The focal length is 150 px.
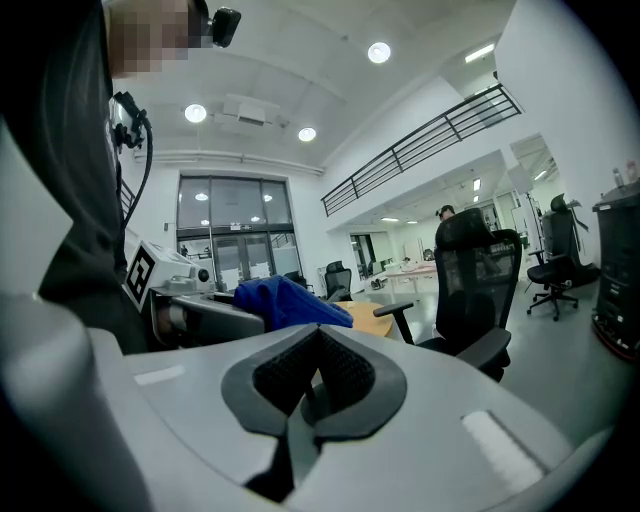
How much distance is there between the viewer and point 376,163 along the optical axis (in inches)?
146.34

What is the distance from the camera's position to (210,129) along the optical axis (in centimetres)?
289.1

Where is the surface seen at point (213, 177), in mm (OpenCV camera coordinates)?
(-3346, -2314, 3884)

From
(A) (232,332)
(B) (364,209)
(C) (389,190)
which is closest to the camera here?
(A) (232,332)

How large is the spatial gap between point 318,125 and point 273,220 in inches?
131.19

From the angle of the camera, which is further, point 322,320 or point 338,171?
point 338,171

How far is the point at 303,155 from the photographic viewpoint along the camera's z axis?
196.71 inches

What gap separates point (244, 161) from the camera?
13.315 feet

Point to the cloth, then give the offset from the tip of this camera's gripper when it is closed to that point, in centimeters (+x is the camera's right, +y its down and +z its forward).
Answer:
(285, 303), offset (-2.6, -0.4, 2.9)

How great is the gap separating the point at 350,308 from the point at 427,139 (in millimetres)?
3965

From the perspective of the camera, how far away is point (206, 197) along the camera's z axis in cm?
371.2

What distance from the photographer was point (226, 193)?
4074mm

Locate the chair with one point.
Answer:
(479, 291)

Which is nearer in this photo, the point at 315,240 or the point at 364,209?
the point at 364,209

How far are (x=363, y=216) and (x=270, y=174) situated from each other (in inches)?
134.70

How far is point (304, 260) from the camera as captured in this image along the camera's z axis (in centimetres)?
487.6

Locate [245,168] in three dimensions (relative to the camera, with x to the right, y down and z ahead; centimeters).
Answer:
(-238.0, -263.7, 417.9)

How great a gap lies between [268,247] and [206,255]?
5.905 ft

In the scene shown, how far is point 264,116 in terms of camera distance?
2.755 metres
